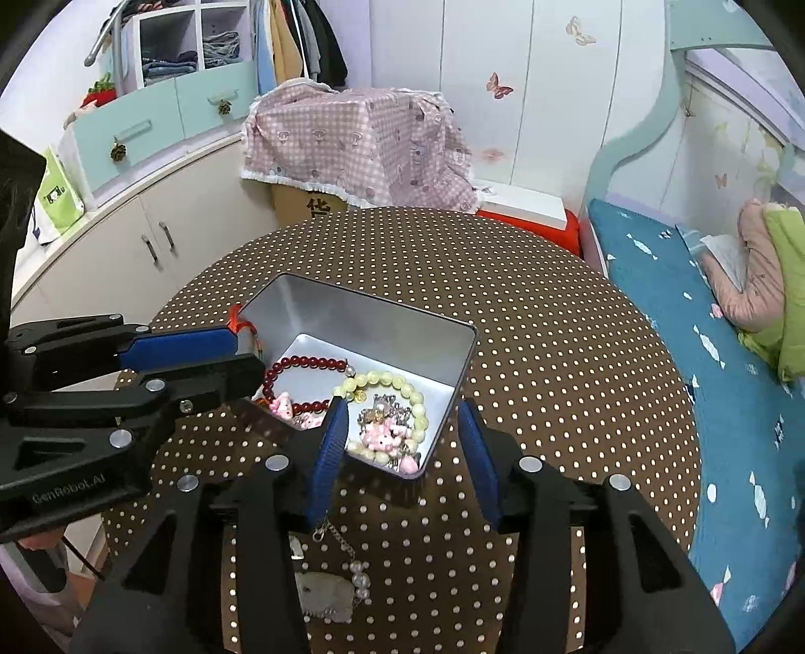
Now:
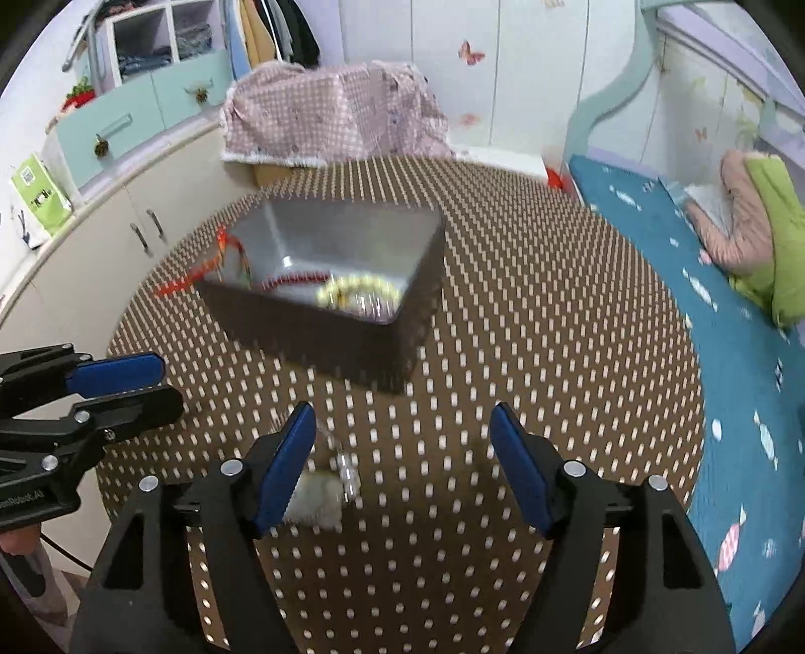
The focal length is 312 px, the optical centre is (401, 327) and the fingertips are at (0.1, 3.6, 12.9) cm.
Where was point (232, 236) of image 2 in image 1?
[245, 318]
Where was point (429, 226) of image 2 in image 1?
[463, 341]
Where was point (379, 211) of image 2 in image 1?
[408, 311]
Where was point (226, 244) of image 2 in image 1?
[239, 327]
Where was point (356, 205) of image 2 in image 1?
[381, 297]
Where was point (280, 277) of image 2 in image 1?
[294, 357]
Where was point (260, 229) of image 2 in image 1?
[274, 301]
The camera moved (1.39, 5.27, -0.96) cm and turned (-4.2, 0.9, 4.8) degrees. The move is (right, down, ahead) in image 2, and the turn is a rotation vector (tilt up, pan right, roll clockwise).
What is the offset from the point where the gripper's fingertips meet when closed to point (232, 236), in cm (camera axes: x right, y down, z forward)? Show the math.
Match in image 1: (245, 318)
Lens distortion: too large to triangulate
Estimated depth ≈ 19.1 cm
Right of the camera ≈ -12.1 cm
Down from the camera ≈ -6.5 cm
From the fingertips = (right, down, depth) - fingertips = (-12.1, -6.5, 19.1) - (0.1, 3.6, 12.9) = (-12.2, -10.1, 6.2) cm
Between the fingers? no
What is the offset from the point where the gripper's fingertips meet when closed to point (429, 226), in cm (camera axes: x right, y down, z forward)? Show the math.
Match in image 1: (463, 341)
Lens distortion: small
With the camera's turn undone = (463, 341) rotated by (4.2, -0.9, -4.8) degrees = (458, 313)
Shift in y = 313 - 226 = 87 px
Pixels from centre = 313 - 327 = -14 px
Depth = (focal length * move down - pixels from centre * move ahead) / shift = (312 * 5.27 - (-14) * (-0.96)) / 87 = (1644.24 - 13.44) / 87 = 1630.8 / 87 = 18.7 cm
Right of the camera ≈ 1.7 cm
Down from the camera ≈ -6.4 cm
From the fingertips = (right, down, depth) - fingertips = (1.7, -6.4, 18.7) - (0.1, 3.6, 12.9) = (1.6, -10.0, 5.8) cm
Between the fingers? no
